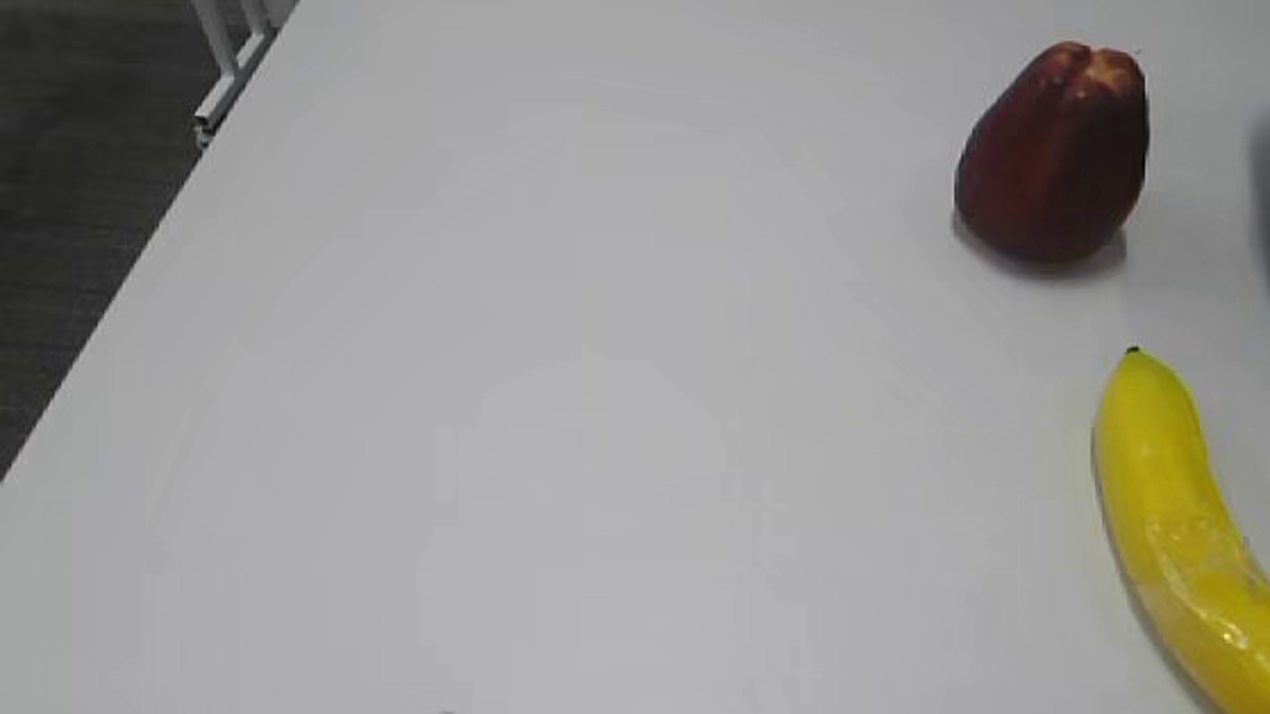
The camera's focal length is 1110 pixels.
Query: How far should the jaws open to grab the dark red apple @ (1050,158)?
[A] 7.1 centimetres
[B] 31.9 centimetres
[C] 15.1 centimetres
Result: A
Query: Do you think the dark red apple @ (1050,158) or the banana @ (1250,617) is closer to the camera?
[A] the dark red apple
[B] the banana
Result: B
